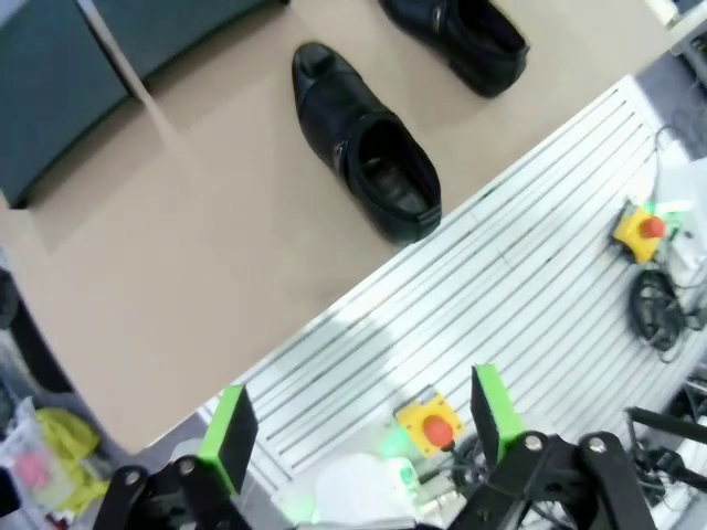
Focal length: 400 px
Query: Next: depth of the spot at pixel (703, 202) minus depth of the spot at pixel (137, 188).
(1) 19 inches
(2) 9 inches
Result: 2
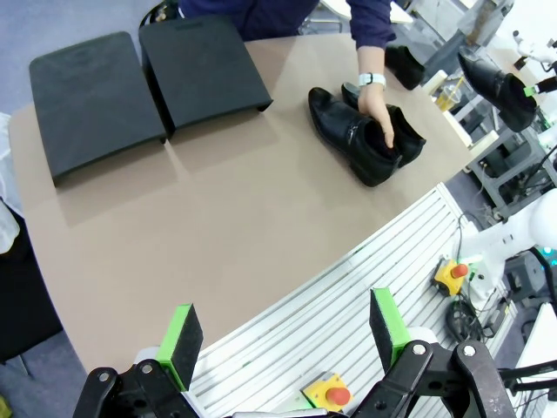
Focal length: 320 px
Query: Next: depth of the spot at pixel (16, 242) minus depth of the spot at pixel (354, 151).
(1) 3 inches
(2) 8 inches
(3) 14 inches
(4) 5 inches
Result: 4
